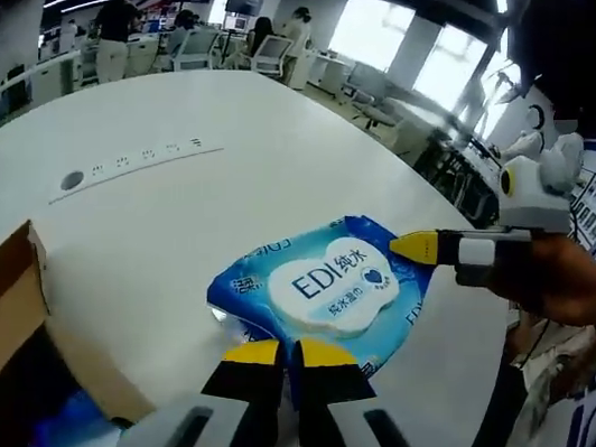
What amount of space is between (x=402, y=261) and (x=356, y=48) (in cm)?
460.4

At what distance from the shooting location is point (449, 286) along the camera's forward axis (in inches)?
11.81

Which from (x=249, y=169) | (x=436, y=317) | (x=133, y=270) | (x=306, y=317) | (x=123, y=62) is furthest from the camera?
(x=123, y=62)

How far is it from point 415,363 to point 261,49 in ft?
8.956

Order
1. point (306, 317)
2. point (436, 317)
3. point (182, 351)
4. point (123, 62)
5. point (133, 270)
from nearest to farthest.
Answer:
point (306, 317) → point (182, 351) → point (133, 270) → point (436, 317) → point (123, 62)

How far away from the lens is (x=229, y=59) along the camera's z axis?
91.81 inches

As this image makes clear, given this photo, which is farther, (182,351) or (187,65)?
(187,65)

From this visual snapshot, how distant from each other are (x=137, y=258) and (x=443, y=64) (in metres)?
4.392

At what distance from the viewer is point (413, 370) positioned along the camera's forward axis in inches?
7.59

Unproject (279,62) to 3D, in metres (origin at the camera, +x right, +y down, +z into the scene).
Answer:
(-0.202, -1.904, 2.306)

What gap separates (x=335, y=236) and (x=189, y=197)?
0.184 metres

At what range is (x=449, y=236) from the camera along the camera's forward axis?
0.161 metres

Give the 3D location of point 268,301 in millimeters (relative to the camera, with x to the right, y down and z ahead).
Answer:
(-16, 44, 126)

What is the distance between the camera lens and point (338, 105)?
11.064 ft

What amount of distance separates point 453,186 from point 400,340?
1944 millimetres

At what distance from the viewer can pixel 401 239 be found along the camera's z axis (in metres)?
0.193

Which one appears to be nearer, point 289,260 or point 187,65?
point 289,260

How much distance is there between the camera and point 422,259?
0.588ft

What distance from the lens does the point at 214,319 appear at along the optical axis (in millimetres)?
179

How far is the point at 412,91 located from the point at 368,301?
13.911ft

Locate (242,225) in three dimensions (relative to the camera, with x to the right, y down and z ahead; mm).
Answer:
(-62, 3, 261)

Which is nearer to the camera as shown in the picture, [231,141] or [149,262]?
[149,262]

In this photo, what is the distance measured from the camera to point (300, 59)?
2812mm
